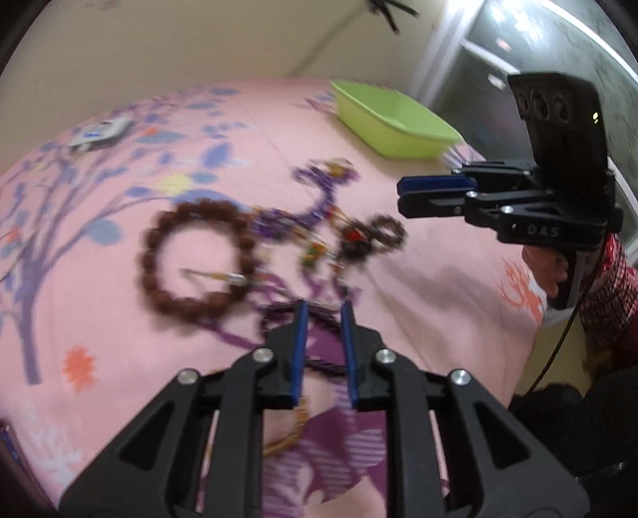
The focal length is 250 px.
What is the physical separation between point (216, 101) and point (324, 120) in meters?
0.18

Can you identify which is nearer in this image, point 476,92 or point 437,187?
point 437,187

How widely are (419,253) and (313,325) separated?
11.9 cm

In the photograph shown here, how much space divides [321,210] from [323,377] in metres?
0.13

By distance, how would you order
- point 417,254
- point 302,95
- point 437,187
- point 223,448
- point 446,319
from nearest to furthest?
1. point 223,448
2. point 437,187
3. point 446,319
4. point 417,254
5. point 302,95

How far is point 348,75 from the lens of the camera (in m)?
0.47

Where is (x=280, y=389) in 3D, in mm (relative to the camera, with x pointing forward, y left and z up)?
(66, 13, -42)

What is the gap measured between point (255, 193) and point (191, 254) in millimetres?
78

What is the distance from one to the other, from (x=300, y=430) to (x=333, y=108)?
0.43 metres

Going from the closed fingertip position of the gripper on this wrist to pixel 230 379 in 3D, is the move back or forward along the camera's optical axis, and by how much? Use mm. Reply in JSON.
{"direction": "back", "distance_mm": 67}

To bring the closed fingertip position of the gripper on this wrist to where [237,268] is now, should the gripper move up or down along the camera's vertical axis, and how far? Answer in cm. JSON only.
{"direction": "up", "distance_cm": 2.4}

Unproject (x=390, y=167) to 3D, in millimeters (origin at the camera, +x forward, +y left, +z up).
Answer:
(281, -84, 104)

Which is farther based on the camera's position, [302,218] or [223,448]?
[302,218]

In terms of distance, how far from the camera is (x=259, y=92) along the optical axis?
35.6 cm

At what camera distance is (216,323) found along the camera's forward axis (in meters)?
0.13

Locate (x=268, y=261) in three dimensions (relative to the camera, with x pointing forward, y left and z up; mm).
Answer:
(167, 37, -7)

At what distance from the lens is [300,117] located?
0.32 metres

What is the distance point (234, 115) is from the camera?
0.934ft

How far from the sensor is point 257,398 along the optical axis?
6.1 centimetres

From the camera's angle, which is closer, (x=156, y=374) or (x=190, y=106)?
(x=156, y=374)

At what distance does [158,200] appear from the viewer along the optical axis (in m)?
0.17

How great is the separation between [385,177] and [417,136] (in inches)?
2.59

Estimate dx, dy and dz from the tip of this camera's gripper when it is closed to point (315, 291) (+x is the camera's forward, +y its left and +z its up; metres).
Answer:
(0.032, 0.004, 0.009)

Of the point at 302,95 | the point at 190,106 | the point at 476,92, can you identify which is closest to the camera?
the point at 190,106

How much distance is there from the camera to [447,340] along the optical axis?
0.540 feet

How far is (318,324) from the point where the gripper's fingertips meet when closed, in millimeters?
22

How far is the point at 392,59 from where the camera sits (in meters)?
0.47
